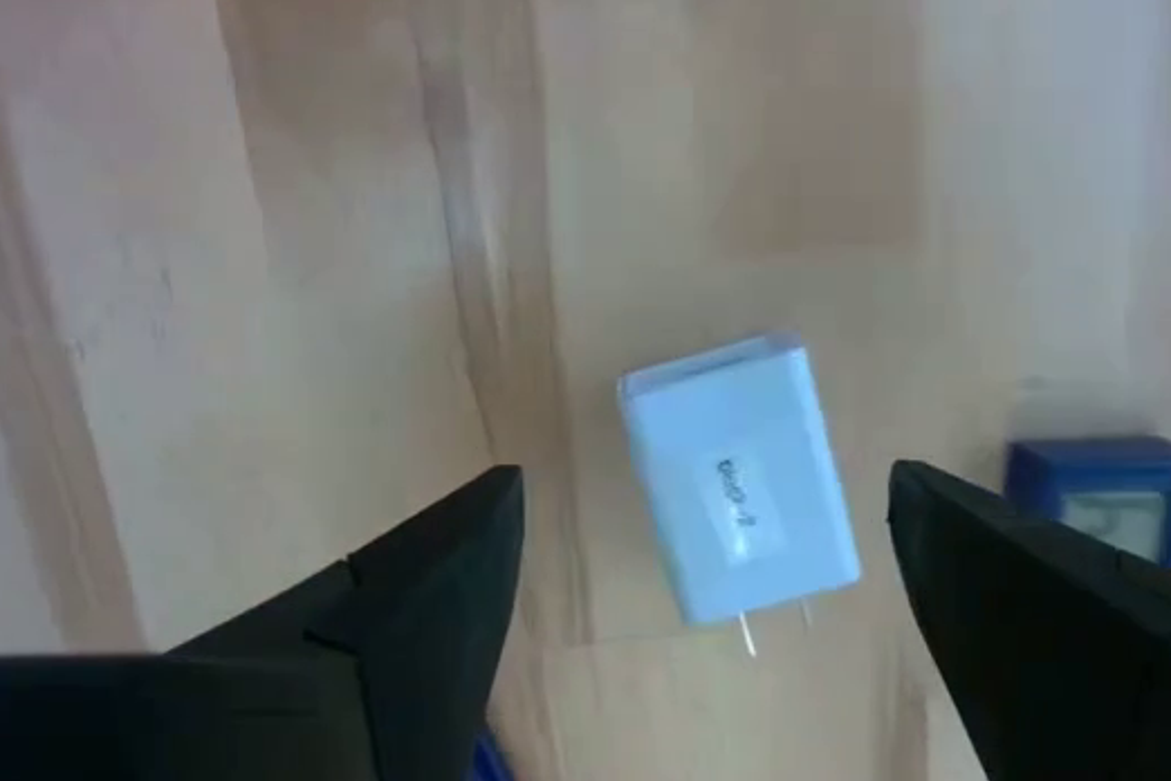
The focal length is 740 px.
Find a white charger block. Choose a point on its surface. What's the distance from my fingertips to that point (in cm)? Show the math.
Where the fingertips would meet: at (724, 501), depth: about 10.9 cm
White charger block: at (734, 463), depth: about 13.5 cm
Ahead = object depth - fingertip depth = 13.5 - 10.9 = 2.6 cm
Right of the fingertips: about 0.5 cm
Down from the fingertips: about -0.3 cm
Straight-line distance = sqrt(ahead^2 + right^2 + down^2) = sqrt(2.6^2 + 0.5^2 + (-0.3)^2) = 2.7 cm
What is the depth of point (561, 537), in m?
0.164
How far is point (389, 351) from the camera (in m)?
0.154
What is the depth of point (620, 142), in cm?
14.6
